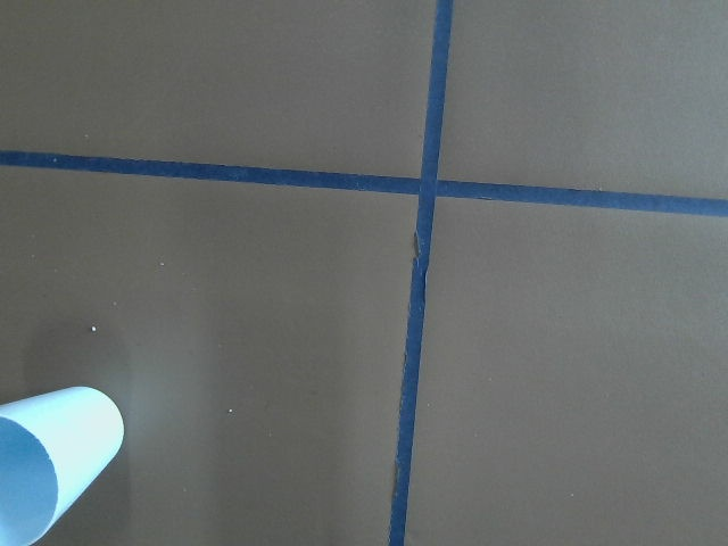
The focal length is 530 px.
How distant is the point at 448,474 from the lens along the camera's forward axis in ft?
1.126

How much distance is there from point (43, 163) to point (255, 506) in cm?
27.0

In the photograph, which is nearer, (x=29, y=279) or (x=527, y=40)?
(x=527, y=40)

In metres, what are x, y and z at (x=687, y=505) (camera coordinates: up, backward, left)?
(-0.149, -0.332, -0.205)

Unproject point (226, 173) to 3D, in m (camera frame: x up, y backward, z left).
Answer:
(0.063, -0.339, 0.089)

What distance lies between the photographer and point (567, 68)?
31.7 cm

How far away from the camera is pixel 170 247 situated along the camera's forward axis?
1.135 ft

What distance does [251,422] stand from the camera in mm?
351

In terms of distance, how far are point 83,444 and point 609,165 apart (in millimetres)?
353

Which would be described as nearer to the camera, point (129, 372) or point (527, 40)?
point (527, 40)

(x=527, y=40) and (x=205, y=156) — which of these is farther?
(x=205, y=156)

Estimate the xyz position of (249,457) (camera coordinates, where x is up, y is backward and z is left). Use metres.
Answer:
(-0.125, -0.353, 0.078)

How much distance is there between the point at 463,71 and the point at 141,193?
0.722ft

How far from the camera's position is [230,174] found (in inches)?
13.34

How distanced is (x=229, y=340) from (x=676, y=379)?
0.936ft

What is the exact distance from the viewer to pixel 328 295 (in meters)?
0.340

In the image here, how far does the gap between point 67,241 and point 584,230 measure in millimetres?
335

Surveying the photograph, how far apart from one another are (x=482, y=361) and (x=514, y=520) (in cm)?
10.7

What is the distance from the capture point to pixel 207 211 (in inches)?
13.47

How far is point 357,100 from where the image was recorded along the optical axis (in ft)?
1.078

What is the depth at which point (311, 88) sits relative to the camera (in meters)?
0.330
